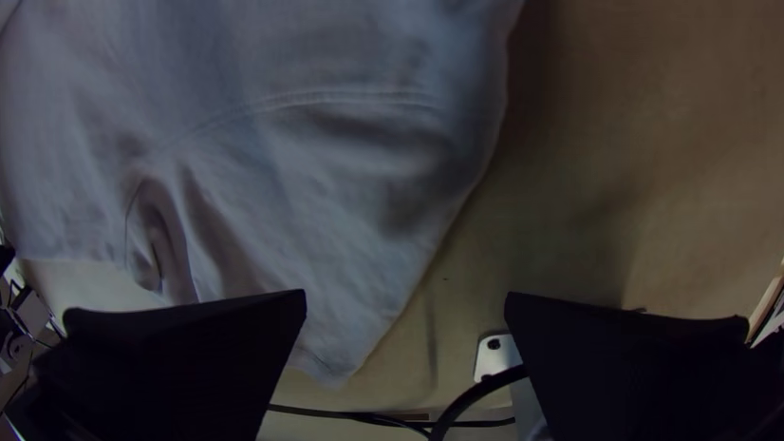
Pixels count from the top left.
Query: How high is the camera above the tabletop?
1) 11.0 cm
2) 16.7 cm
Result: 1)
